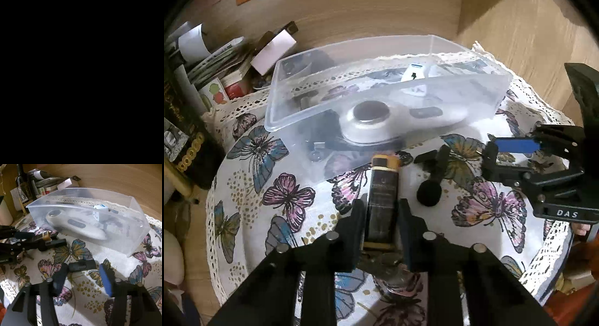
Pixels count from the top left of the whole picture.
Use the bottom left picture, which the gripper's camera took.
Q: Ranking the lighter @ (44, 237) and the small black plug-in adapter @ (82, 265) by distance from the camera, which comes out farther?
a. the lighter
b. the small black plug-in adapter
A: a
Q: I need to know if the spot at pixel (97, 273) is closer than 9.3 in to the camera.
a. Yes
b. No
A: a
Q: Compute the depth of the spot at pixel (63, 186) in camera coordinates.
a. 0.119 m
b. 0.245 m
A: b
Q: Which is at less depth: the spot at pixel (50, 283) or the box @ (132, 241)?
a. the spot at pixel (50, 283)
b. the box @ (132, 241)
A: a
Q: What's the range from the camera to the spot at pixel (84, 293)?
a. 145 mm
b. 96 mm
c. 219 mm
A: b
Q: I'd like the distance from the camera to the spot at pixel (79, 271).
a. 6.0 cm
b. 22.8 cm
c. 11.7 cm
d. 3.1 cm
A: c
